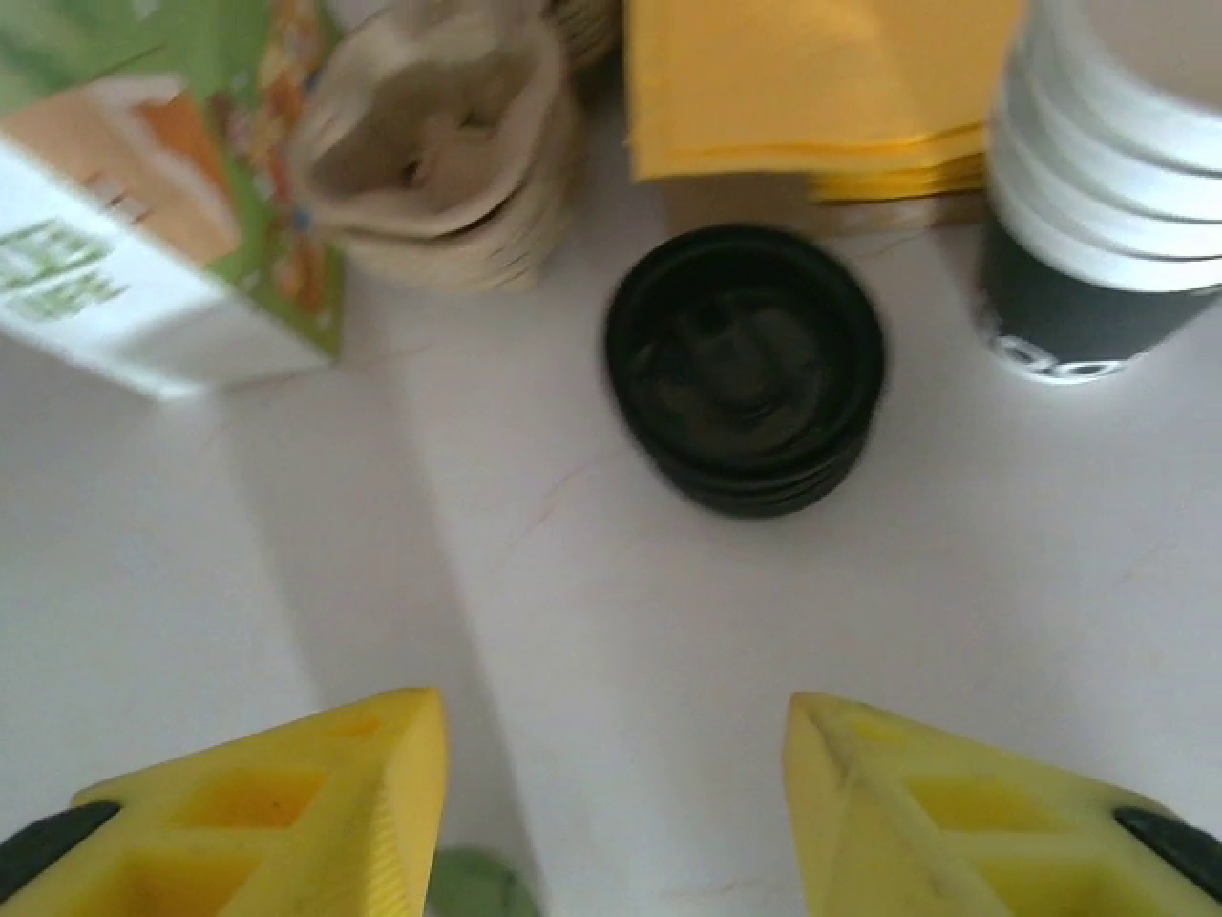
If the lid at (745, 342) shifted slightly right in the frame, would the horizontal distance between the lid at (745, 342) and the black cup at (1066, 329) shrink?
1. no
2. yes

2

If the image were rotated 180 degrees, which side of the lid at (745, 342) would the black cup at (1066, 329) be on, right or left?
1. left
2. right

1

